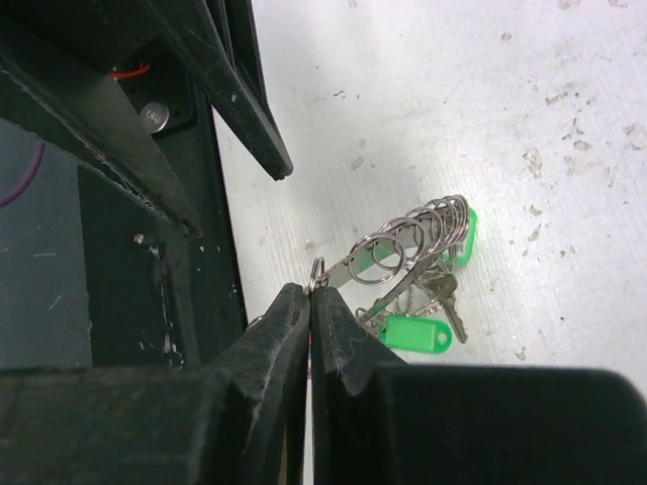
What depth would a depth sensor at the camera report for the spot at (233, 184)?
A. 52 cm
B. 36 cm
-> B. 36 cm
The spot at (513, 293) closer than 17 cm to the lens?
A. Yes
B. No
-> B. No
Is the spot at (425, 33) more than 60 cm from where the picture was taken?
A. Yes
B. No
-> B. No
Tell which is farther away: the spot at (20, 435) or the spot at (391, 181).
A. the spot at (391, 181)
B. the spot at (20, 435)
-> A. the spot at (391, 181)
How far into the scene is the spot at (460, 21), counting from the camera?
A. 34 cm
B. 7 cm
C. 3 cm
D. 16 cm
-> A. 34 cm
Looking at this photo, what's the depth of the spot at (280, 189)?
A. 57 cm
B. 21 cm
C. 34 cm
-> C. 34 cm
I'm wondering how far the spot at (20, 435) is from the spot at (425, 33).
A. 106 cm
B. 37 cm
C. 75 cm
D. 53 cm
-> B. 37 cm
